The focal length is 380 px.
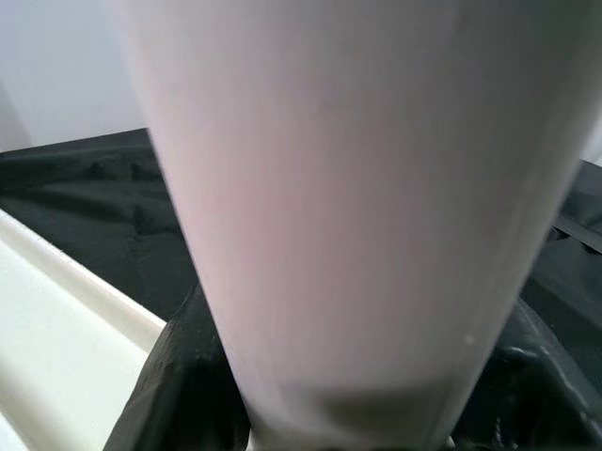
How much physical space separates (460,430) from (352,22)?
6.3 cm

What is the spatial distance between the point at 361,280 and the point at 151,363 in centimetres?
3.7

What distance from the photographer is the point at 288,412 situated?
57 millimetres

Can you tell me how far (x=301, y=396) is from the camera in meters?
0.055

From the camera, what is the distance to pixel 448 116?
40 millimetres

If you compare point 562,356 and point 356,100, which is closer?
point 356,100

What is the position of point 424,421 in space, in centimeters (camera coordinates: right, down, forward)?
(1.9, 3.1, 5.8)

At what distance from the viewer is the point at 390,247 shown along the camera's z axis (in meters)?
0.048

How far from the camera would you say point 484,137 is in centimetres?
4.2

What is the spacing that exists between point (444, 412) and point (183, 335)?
0.043 m

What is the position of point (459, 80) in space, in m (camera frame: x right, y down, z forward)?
(0.016, -0.014, 0.039)

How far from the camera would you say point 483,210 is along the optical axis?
4.8 centimetres

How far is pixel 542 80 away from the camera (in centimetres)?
4.1

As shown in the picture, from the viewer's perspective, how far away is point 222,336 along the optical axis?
0.058 m

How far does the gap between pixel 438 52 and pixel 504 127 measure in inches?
0.48

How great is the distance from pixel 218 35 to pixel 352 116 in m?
0.016

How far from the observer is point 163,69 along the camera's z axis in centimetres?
4.6

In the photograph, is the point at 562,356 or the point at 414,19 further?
the point at 562,356

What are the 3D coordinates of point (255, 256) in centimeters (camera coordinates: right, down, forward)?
(-0.6, 0.5, 5.2)
